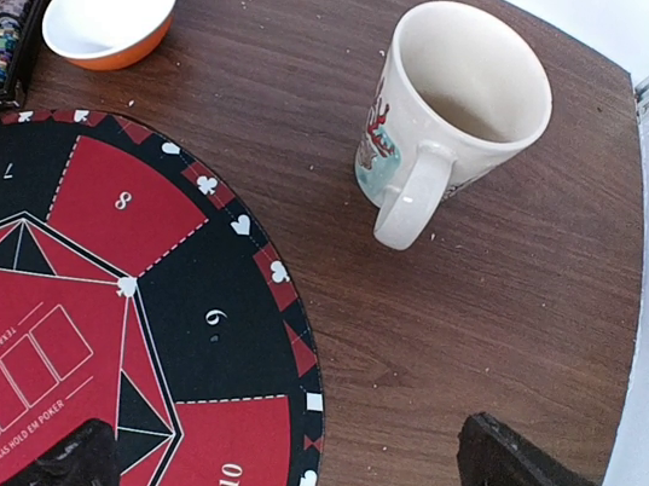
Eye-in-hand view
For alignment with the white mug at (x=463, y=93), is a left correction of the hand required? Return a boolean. False
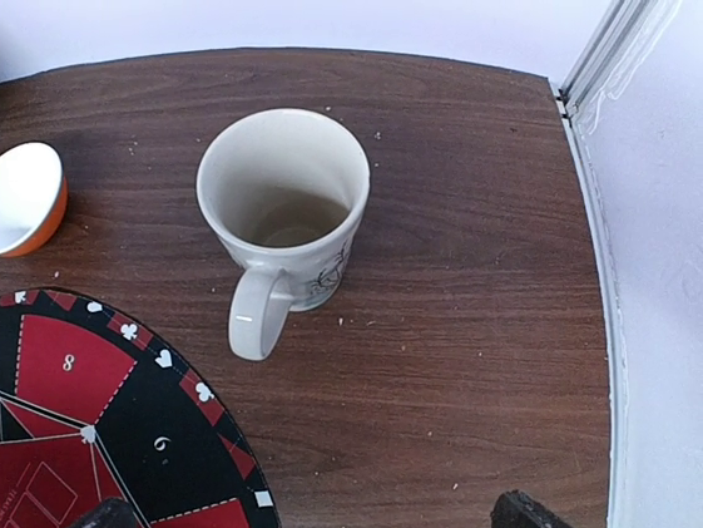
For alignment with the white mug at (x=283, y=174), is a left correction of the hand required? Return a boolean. True
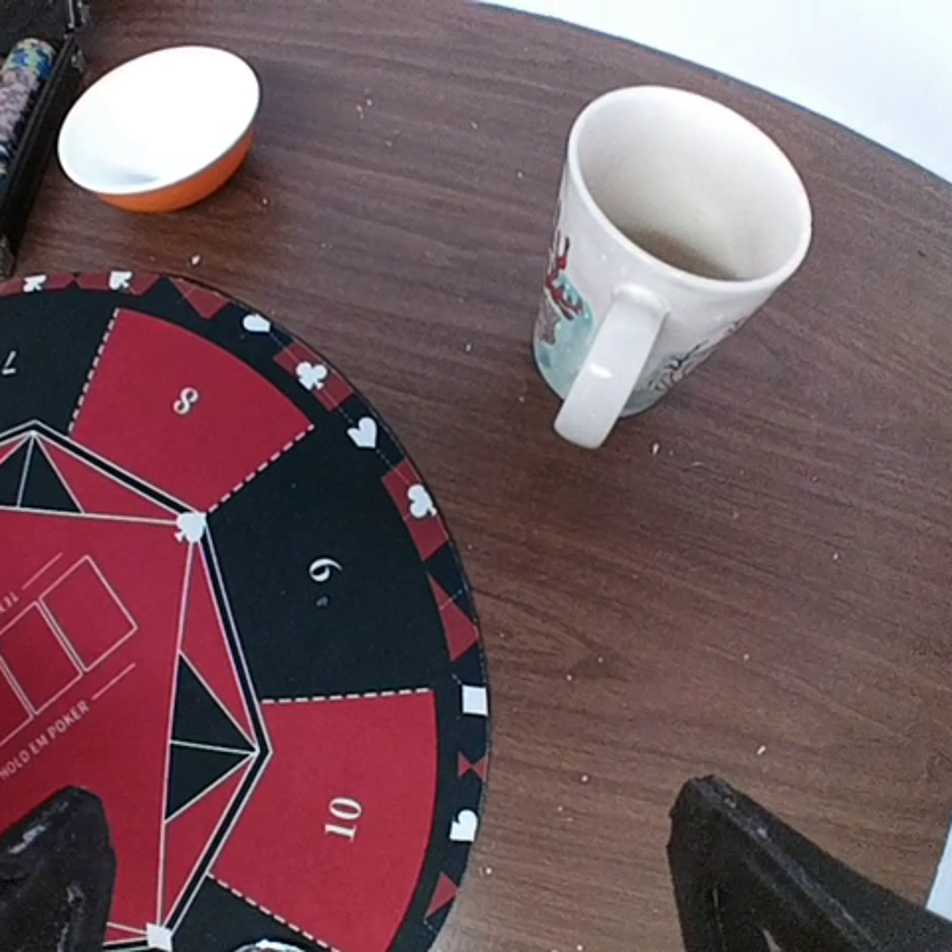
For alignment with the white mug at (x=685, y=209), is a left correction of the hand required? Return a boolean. False
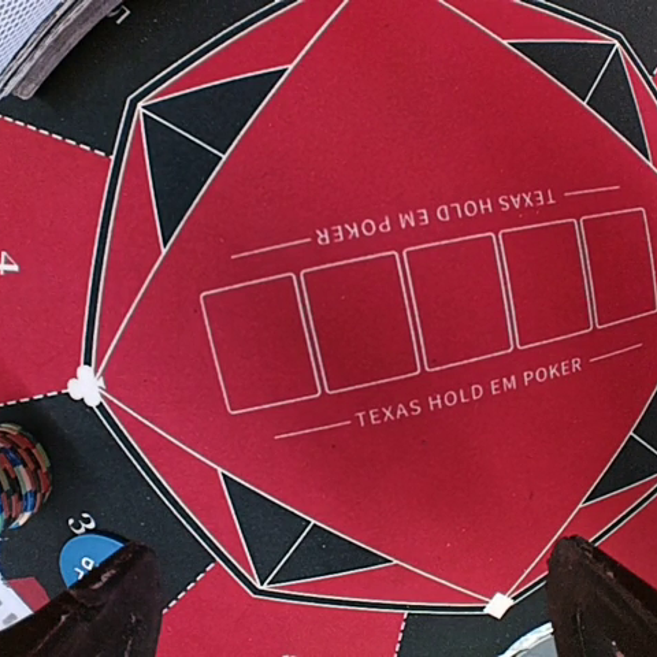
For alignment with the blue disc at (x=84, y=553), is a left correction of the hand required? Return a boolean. True
